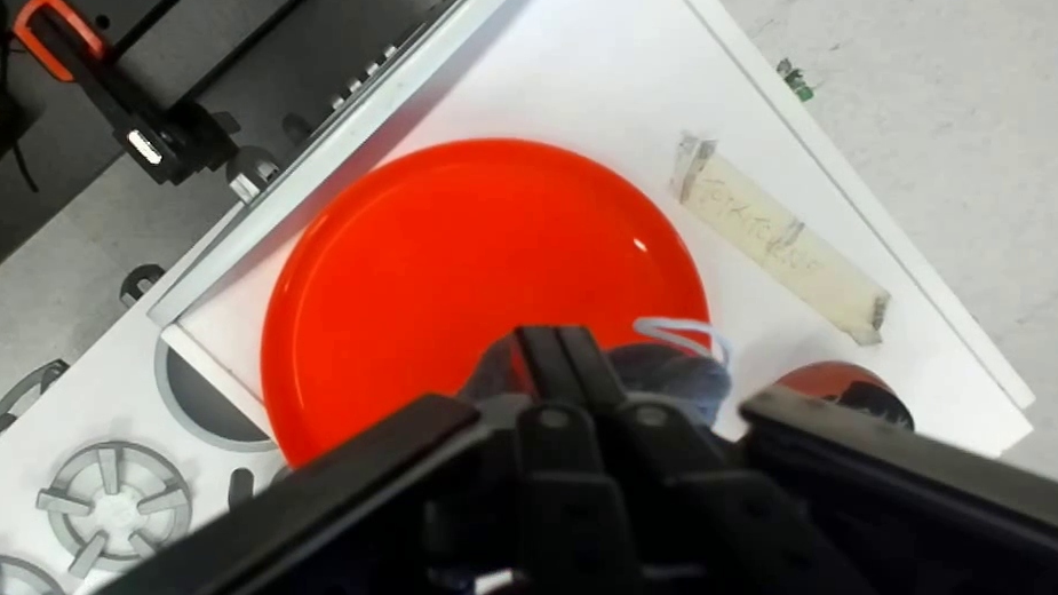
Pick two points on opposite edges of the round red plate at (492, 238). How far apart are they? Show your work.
Physical span ≈ 16.5 cm
Opposite edges: (262, 343), (652, 204)
Span in the image = √((652 - 262)² + (343 - 204)²) = 414 px
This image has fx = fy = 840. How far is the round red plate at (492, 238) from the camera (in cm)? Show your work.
Distance = focal length · physical span / span in the image = 840 · 16.5 / 414 = 33.5 cm
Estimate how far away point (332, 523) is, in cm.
10.1
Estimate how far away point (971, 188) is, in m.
1.191
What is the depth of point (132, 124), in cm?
39.5
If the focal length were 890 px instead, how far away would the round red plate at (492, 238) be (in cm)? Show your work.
Distance = focal length · physical span / span in the image = 890 · 16.5 / 414 = 35.5 cm
